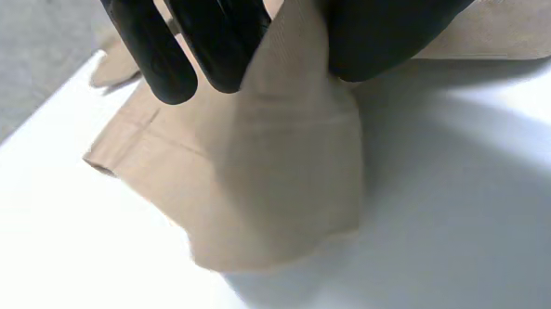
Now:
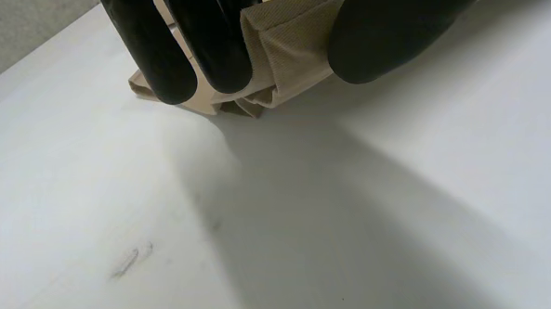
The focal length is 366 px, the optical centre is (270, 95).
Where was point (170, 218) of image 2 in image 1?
out of view
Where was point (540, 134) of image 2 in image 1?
out of view
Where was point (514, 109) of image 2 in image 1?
out of view
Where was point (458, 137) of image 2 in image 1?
out of view
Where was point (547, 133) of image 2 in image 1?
out of view
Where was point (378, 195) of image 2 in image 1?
out of view
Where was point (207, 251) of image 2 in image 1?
out of view
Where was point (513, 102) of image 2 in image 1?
out of view
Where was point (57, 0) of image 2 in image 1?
[47, 59]
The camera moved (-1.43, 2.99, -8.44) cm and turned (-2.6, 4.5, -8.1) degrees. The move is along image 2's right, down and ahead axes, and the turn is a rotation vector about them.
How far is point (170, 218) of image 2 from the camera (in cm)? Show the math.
Match in image 1: out of view, so can't triangulate
Depth by eye ≈ 19.6 cm
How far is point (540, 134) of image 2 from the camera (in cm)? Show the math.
Match in image 1: out of view, so can't triangulate
Depth by eye ≈ 14.0 cm
